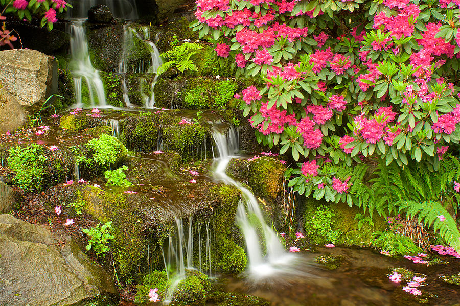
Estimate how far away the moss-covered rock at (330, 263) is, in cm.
429.7
